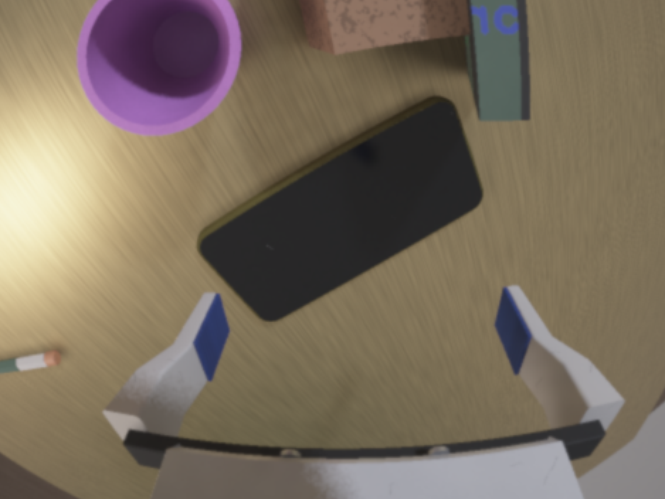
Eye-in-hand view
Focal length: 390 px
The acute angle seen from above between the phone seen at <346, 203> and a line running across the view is 28 degrees.
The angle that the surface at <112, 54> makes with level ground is 83 degrees.
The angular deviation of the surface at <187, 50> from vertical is 90 degrees.
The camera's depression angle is 55 degrees.
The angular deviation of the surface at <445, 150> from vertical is 90 degrees.
